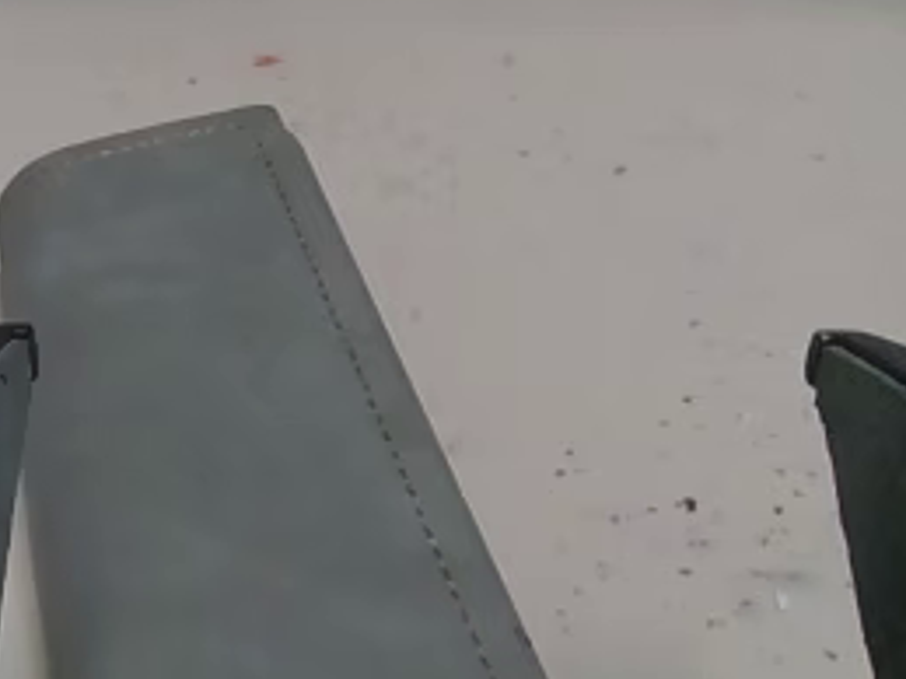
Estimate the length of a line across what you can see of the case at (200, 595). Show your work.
Physical size ≈ 5.7 cm
Endpoints: (47, 666), (453, 479)
Apparent size = √((453 − 47)² + (666 − 479)²) = 447 px
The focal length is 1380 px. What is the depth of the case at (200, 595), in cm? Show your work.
Depth = focal length × physical size ÷ apparent size = 1380 × 5.7 ÷ 447 = 17.6 cm
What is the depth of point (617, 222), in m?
0.256
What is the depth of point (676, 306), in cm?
23.6
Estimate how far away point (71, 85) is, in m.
0.318
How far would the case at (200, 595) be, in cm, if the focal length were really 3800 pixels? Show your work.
Depth = focal length × physical size ÷ apparent size = 3800 × 5.7 ÷ 447 = 48.5 cm
